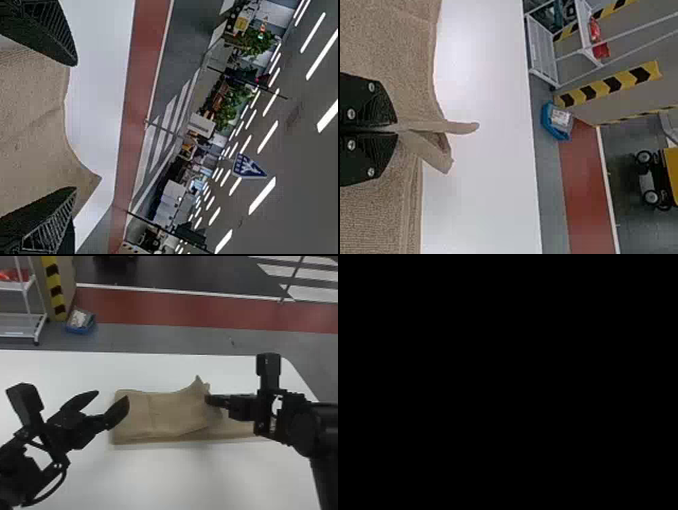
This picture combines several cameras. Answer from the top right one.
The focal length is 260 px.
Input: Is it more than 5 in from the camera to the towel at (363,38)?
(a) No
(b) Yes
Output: (b) Yes
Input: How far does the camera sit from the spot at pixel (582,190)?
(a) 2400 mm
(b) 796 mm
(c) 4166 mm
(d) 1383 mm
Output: (a) 2400 mm
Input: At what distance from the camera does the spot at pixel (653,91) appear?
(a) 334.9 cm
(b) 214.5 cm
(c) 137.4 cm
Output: (b) 214.5 cm
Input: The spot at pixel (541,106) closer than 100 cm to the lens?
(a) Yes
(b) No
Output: (b) No
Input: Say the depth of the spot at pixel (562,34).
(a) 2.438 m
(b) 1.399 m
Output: (a) 2.438 m
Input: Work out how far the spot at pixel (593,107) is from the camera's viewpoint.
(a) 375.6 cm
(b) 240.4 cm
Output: (b) 240.4 cm
